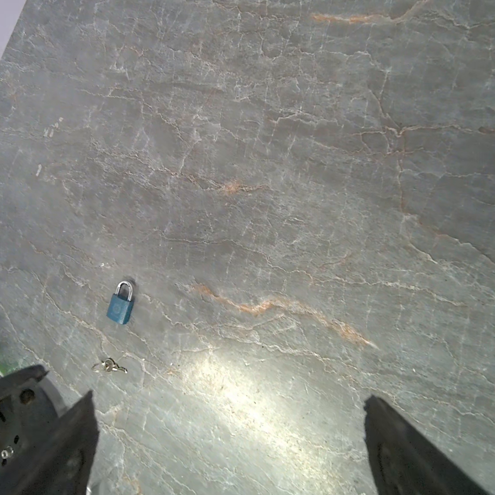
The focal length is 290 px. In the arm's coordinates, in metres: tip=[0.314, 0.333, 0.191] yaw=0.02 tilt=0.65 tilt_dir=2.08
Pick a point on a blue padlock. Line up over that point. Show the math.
Blue padlock: at (120, 308)
Where the gripper would land: (293, 328)
Gap right in the image ≈ -0.183 m
Gap up in the image ≈ 0.014 m
Image right, in the arm's axes = (cos(yaw), sin(yaw)) = (cos(0.02), sin(0.02)) = (1.000, 0.020)
Image up, in the arm's axes = (-sin(yaw), cos(yaw)) = (-0.020, 1.000)
Move = gap right · image right + gap up · image up = -0.183 · (1.000, 0.020) + 0.014 · (-0.020, 1.000) = (-0.183, 0.010) m
Goal = tip + move = (0.314, 0.333) + (-0.183, 0.010) = (0.131, 0.343) m
Distance to move = √((-0.183)² + 0.010²) = 0.183 m
Lined up before moving (within 0.02 m)? 0.183 ≥ 0.02, so no
